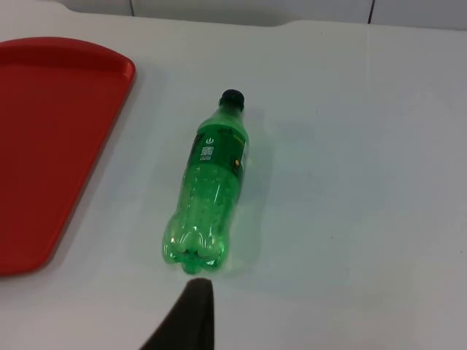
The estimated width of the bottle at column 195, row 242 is 60 mm.
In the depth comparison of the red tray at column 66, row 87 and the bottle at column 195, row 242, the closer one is the bottle.
